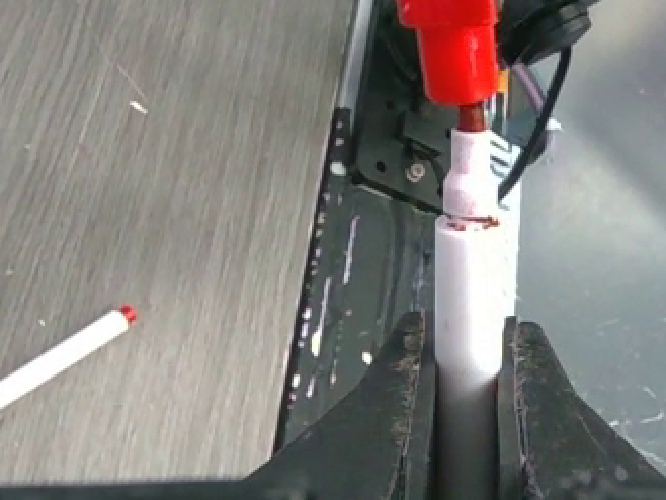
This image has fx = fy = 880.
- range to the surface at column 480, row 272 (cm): 10.8
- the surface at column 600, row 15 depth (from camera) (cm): 63.5
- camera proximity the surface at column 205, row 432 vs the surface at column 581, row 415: surface at column 581, row 415
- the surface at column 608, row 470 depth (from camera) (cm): 8.1
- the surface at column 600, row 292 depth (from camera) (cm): 53.3
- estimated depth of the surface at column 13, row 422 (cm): 35.2
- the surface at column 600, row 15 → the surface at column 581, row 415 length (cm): 60.0
